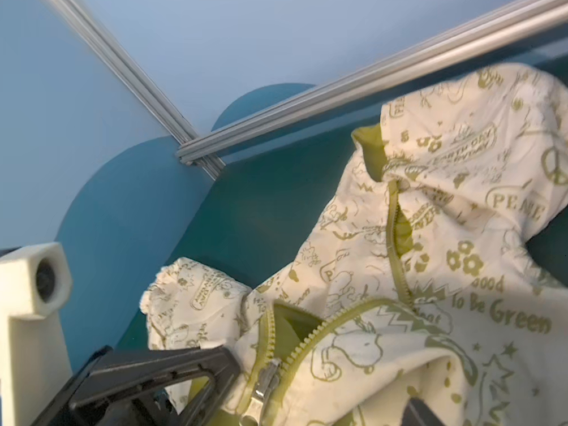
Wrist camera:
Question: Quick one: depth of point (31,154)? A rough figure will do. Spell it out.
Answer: Sixty-five centimetres

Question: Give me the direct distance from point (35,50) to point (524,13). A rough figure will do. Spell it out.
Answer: Seventy-six centimetres

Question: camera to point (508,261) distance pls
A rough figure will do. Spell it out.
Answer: Thirty centimetres

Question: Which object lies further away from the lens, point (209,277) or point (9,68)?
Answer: Point (9,68)

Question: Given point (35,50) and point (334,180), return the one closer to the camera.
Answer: Point (334,180)

